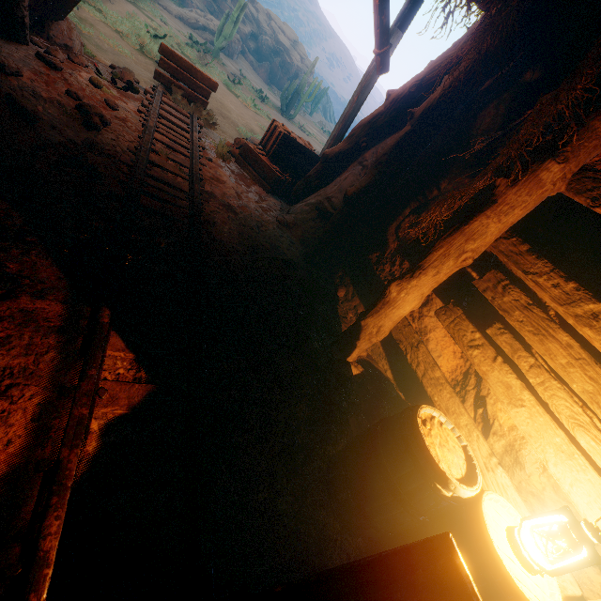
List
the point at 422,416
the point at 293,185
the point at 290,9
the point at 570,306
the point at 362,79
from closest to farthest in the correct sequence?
the point at 422,416, the point at 570,306, the point at 362,79, the point at 293,185, the point at 290,9

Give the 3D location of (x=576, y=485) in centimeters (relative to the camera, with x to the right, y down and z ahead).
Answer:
(191, 129, 209)

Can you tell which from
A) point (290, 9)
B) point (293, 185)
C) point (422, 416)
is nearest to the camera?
point (422, 416)

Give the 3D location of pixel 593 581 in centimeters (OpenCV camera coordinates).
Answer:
(226, 217, 232)

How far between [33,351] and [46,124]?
3028 millimetres

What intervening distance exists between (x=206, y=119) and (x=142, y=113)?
1694 mm

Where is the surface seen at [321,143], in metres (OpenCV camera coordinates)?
(1.63, -12.11, 23.14)

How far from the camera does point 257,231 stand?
4.81 meters

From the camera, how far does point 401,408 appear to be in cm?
379

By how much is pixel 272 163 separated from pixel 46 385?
5.67m

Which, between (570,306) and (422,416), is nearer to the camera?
(422,416)

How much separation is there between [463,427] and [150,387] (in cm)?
265

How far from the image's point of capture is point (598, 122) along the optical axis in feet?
7.62

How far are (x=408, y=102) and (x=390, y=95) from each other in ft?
1.15

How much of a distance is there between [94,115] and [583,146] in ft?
17.1

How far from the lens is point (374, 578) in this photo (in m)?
0.67

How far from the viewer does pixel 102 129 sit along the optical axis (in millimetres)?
3904

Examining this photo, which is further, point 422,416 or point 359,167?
point 359,167

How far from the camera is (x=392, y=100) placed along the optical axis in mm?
4637

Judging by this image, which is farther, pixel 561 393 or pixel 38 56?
pixel 38 56

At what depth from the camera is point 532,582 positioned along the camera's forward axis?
1.70 meters

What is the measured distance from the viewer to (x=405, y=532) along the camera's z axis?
2.05 m

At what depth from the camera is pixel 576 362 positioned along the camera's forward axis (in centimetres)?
226
